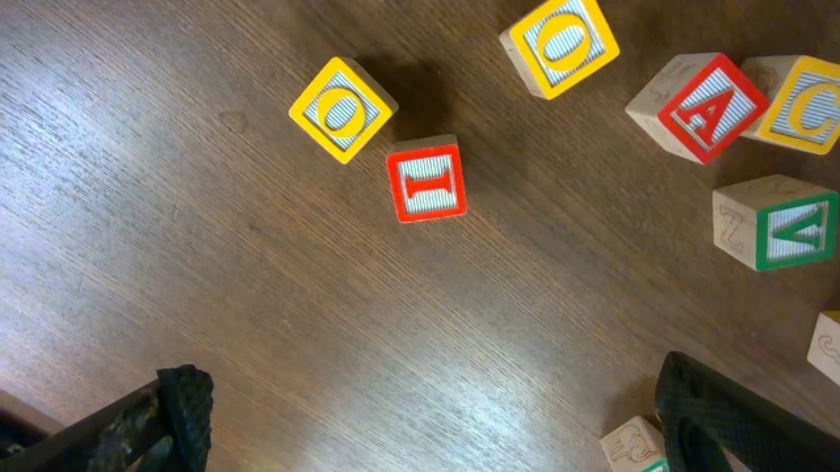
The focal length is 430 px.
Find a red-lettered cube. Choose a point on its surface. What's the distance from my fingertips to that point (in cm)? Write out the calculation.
Where the fingertips would meet: at (416, 387), depth ≈ 9.5 cm
Red-lettered cube: at (424, 159), depth ≈ 17.1 cm
Forward = object depth - fingertip depth = 17.1 - 9.5 = 7.6 cm
Right of the fingertips ≈ 0.2 cm
Down from the fingertips ≈ -6.5 cm
Total distance = √(forward² + right² + down²) = √(7.6² + 0.2² + (-6.5)²) = 10.0 cm
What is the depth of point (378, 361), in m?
0.245
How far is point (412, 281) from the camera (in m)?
0.225
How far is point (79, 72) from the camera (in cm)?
19.5
